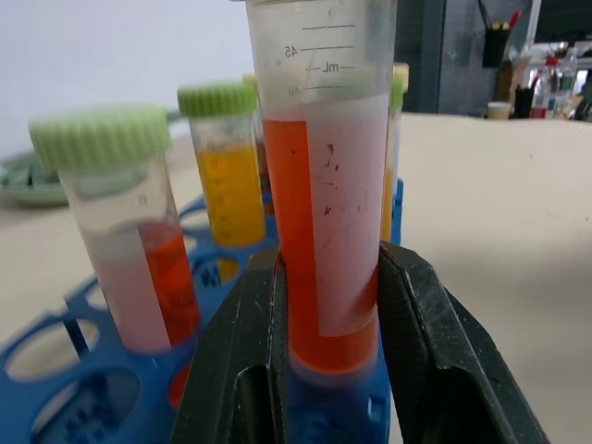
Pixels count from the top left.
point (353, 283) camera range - 8.6 cm
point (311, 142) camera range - 7.5 cm
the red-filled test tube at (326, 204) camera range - 7.8 cm
